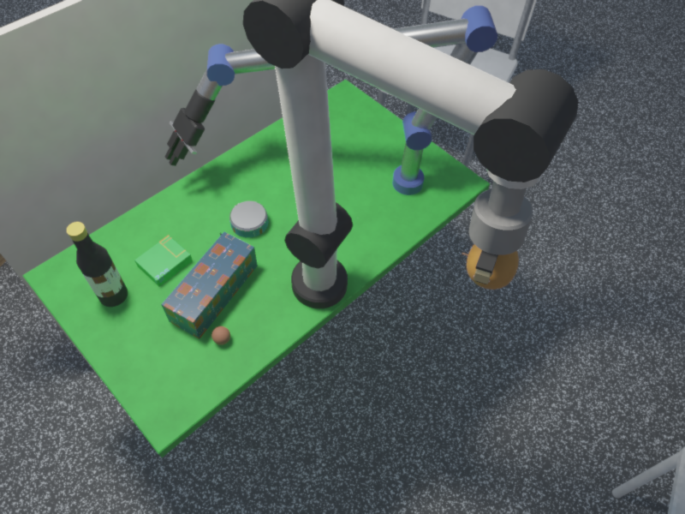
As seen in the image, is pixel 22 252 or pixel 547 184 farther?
pixel 547 184

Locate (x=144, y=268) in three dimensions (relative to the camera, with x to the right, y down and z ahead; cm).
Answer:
(-41.8, 2.4, 125.1)

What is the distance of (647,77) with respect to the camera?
9.839ft

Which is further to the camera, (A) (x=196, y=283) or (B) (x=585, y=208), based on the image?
(B) (x=585, y=208)

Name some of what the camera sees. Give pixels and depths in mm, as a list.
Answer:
- box (210, 284): 1181 mm
- bottle (98, 267): 1116 mm

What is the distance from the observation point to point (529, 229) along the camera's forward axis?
8.007 ft

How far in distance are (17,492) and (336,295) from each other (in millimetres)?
1319

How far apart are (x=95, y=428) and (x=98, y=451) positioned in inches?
3.08

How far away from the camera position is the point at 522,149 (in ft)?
2.182

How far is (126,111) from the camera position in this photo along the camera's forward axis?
1437mm

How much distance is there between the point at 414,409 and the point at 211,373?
1023 millimetres

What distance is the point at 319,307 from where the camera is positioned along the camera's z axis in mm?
1232

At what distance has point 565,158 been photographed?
105.02 inches

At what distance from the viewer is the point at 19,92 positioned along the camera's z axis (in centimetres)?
121.6

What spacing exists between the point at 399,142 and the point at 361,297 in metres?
0.850

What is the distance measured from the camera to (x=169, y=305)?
3.781 ft

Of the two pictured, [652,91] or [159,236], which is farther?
[652,91]

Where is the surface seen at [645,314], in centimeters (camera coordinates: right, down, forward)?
(113.7, 21.7, 223.0)
